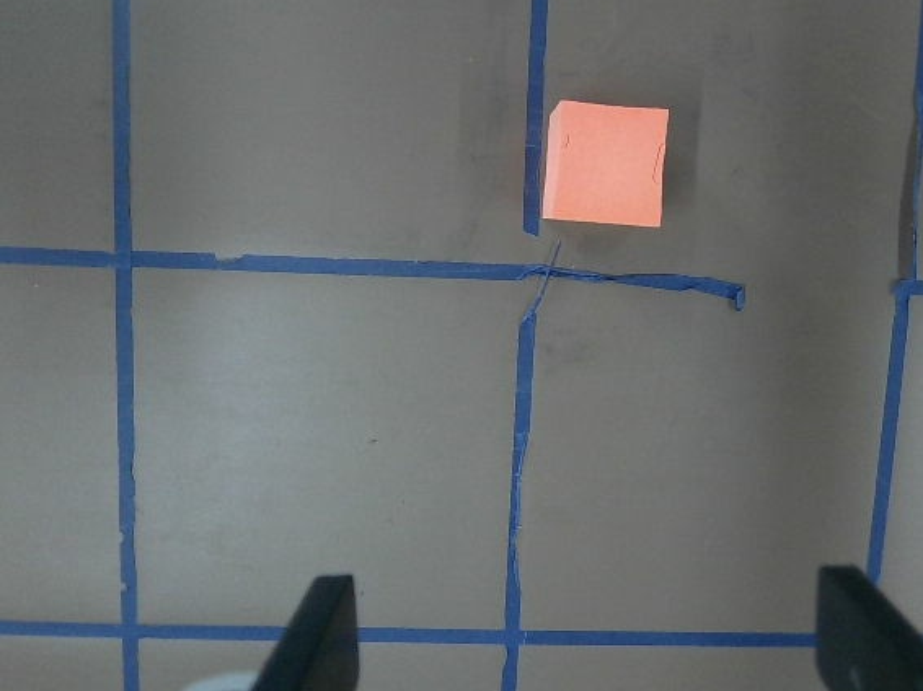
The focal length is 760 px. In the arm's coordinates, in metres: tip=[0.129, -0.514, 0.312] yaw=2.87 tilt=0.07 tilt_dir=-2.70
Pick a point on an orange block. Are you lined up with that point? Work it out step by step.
Orange block: pixel (604, 178)
Going straight down, the gripper lands at: (521, 380)
Gap right in the picture ≈ 0.043 m
Gap up in the picture ≈ 0.116 m
Picture right, in the arm's axes = (cos(yaw), sin(yaw)) = (cos(2.87), sin(2.87)) = (-0.963, 0.268)
Picture up, in the arm's axes = (-sin(yaw), cos(yaw)) = (-0.268, -0.963)
Move = gap right * picture right + gap up * picture up = 0.043 * (-0.963, 0.268) + 0.116 * (-0.268, -0.963) = (-0.072, -0.100) m
New position = tip + move = (0.129, -0.514) + (-0.072, -0.100) = (0.057, -0.614) m
Distance to move = sqrt((-0.072)^2 + (-0.100)^2) = 0.123 m
Lined up (within 0.02 m)? 0.123 >= 0.02, so no
